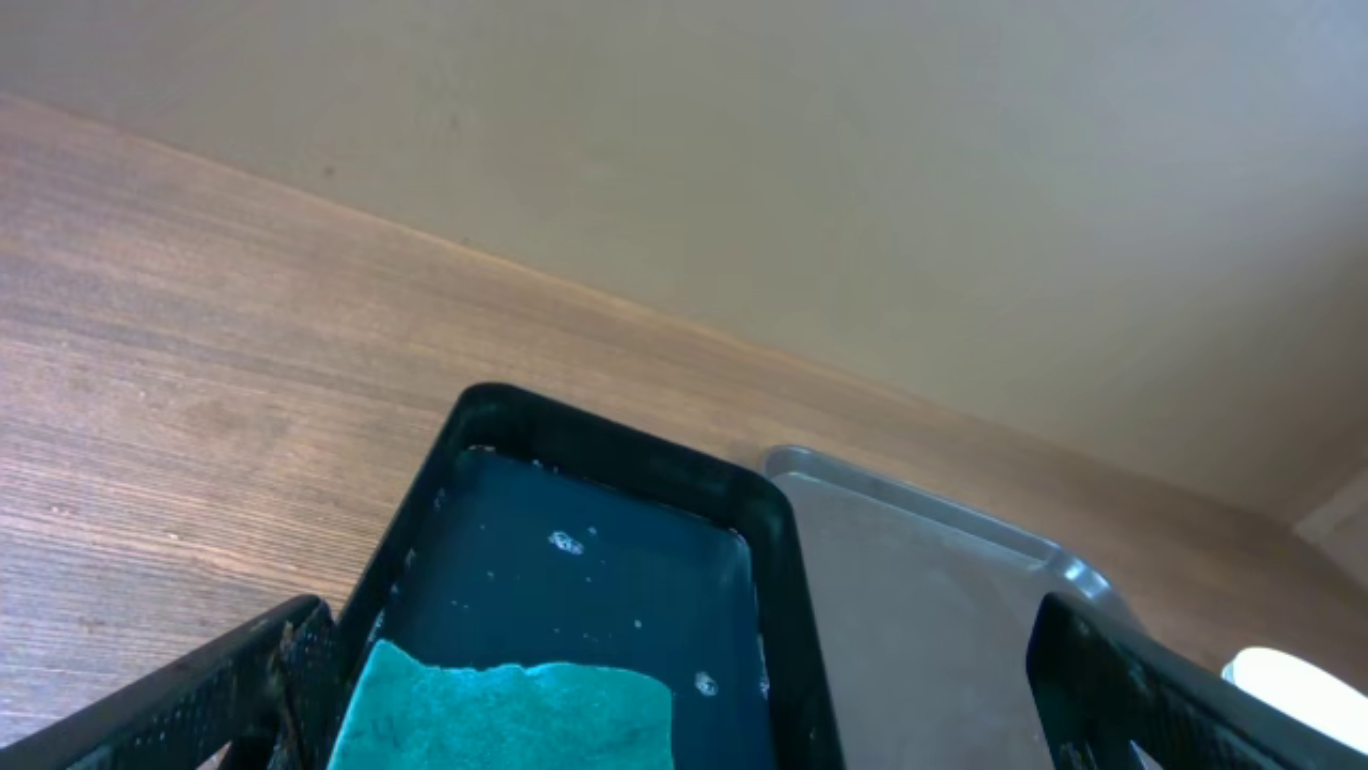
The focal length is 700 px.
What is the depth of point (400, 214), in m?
0.57
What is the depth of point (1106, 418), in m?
0.76
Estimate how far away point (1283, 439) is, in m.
0.81
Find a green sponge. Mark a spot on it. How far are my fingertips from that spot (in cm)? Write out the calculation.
Where the fingertips would meet: pixel (679, 632), depth: about 9.5 cm
Green sponge: pixel (558, 715), depth: about 23.3 cm
Forward = object depth - fingertip depth = 23.3 - 9.5 = 13.8 cm
Right of the fingertips: about -4.2 cm
Down from the fingertips: about 7.7 cm
Straight-line distance = sqrt(forward^2 + right^2 + down^2) = sqrt(13.8^2 + (-4.2)^2 + 7.7^2) = 16.4 cm
